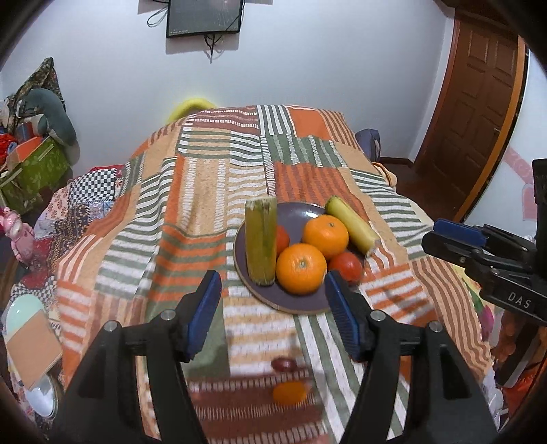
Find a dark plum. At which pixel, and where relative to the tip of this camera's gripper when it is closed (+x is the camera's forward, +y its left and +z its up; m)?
(283, 363), offset (0.054, -0.010, -0.117)

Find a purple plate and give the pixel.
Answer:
[301, 303]

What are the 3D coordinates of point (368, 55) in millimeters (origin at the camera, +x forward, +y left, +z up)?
(1045, -677, 1185)

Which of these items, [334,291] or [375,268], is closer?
[334,291]

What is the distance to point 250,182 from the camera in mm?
411

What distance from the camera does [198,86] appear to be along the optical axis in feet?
3.256

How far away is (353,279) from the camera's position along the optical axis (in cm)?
25.1

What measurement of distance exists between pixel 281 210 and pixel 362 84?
1.475 metres

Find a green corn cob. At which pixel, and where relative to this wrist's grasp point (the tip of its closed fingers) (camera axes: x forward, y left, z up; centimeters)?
(261,240), offset (9.2, 1.3, 1.3)

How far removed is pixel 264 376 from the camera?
183 millimetres

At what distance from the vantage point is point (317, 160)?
0.498 m

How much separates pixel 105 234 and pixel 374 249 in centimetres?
44.4

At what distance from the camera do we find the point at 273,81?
43.18 inches

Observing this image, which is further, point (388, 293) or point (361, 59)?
point (361, 59)

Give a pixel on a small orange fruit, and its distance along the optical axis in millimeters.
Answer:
(289,392), 152 millimeters

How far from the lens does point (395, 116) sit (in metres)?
1.499

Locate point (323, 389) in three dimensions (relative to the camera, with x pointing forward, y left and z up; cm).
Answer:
(17.1, -5.5, -18.7)

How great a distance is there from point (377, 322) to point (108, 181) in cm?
83.3

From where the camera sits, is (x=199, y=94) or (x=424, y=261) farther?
(x=199, y=94)

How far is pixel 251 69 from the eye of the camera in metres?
1.004

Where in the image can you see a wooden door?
[479,89]

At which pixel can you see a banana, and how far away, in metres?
(352, 224), 0.298 metres

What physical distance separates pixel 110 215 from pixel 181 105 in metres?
0.959
